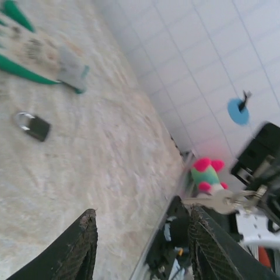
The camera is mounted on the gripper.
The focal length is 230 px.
Input: What's the distance from my viewpoint to the glove at x=6, y=43 (centimeters)? Just the number.
Output: 32.5
Input: You're trying to reach the glove at x=6, y=43. Move left or right?
Output: left
Input: Looking at the wrist camera feed, what's the up/down separation between the glove at x=6, y=43 and the gripper's pointing line (centimeters)? Just the number. Use signs: + is up.
Output: 4.7
